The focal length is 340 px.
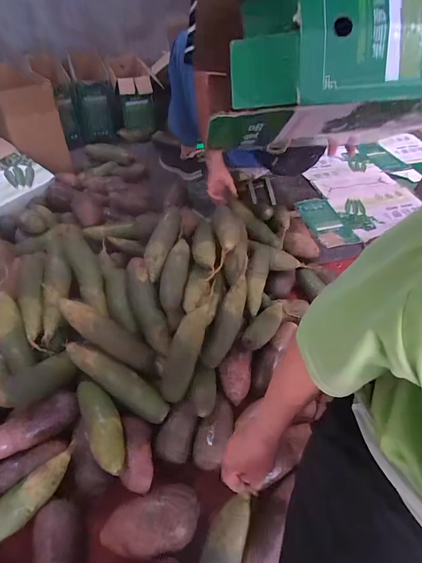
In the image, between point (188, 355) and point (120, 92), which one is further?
point (120, 92)

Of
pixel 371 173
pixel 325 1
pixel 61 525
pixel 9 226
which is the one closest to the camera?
pixel 325 1

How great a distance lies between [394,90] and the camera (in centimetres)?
36.6

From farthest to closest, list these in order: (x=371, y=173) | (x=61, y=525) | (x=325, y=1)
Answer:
(x=371, y=173) → (x=61, y=525) → (x=325, y=1)

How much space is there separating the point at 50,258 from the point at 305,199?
967 millimetres

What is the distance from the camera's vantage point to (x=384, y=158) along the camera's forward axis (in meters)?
1.532

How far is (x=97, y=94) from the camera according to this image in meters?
1.463

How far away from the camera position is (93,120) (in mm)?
1598

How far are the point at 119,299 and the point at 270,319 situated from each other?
1.096 feet

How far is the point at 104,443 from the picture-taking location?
0.553 m

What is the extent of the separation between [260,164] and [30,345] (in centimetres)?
78.2

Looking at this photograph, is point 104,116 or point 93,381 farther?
point 104,116

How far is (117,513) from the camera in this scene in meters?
0.544

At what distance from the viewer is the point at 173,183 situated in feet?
4.704

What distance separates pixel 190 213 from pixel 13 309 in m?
0.476

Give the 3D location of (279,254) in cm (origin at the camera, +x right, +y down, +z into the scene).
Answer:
(19.3, -7.4, 94.3)

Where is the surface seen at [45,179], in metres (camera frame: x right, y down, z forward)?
(-0.566, -0.351, 1.154)

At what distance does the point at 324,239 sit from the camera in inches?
44.82

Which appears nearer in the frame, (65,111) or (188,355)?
(188,355)

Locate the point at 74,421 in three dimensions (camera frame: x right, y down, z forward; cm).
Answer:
(-26.2, 26.9, 64.5)

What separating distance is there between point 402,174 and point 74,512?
165.0cm

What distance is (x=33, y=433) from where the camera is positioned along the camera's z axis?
0.619m

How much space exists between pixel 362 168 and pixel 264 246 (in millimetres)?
872
